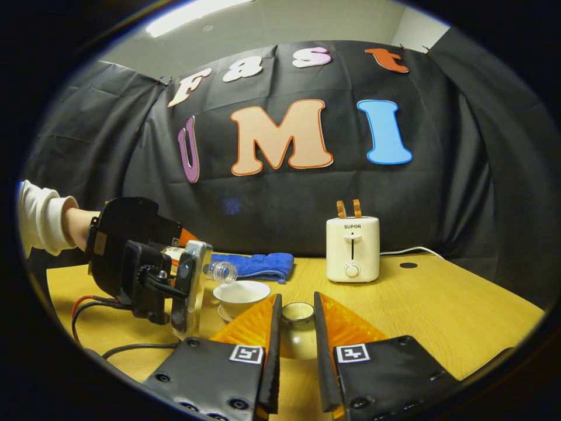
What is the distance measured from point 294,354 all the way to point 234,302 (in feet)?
0.552

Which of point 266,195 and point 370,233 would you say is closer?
point 370,233

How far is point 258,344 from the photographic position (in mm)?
69

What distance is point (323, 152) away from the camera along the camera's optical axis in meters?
0.627

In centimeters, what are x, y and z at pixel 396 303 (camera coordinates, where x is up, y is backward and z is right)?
(-19.3, -25.1, 20.6)

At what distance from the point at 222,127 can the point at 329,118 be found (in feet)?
1.576

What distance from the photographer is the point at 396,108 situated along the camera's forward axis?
20.08 inches

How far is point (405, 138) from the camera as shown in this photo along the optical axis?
1.656ft

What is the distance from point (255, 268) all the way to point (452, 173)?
0.750 meters

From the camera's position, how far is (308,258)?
69.4 centimetres

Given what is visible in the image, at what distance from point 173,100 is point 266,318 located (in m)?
1.552

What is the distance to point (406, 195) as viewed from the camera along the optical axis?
52.4 centimetres

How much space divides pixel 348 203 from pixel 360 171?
137mm

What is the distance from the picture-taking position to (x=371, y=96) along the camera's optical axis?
0.549m

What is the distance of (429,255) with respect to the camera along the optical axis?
487mm

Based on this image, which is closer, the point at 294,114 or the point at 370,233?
the point at 370,233

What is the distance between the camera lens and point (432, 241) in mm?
500

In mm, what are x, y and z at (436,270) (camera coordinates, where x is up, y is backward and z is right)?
(-184, -350, 418)

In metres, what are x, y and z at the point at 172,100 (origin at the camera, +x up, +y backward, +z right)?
(0.933, -0.985, -0.842)

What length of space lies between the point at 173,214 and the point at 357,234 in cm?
89.5

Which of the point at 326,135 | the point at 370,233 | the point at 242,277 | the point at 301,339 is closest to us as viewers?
the point at 301,339

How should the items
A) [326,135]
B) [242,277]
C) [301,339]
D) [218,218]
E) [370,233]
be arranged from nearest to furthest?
[301,339], [370,233], [242,277], [326,135], [218,218]

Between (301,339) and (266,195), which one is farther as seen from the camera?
(266,195)
